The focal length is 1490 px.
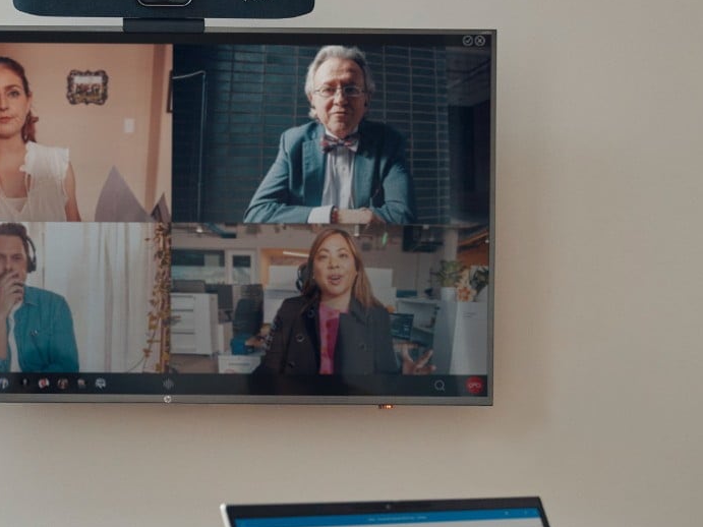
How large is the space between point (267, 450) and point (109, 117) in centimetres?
67

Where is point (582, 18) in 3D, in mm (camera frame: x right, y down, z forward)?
(404, -443, 2868)

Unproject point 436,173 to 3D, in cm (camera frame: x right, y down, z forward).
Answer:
(14, -15, 265)

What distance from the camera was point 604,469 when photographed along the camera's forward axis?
287 centimetres

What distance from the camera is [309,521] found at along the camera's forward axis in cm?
156

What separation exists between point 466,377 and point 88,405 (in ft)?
2.19

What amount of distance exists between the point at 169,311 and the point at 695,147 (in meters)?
1.02

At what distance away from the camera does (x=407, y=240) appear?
8.64 feet

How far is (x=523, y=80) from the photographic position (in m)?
2.84

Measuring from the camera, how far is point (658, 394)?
2.88 m

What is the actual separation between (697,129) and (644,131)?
0.32 feet

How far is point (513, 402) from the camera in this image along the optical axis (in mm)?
2829

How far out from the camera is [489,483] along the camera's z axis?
281 cm

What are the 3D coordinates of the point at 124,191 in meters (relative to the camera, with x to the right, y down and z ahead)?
(-0.39, -0.12, 2.54)

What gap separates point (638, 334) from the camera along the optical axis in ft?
9.43

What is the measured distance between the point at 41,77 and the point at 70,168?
6.5 inches

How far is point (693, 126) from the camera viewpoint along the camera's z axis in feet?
9.52

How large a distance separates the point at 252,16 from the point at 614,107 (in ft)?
2.35
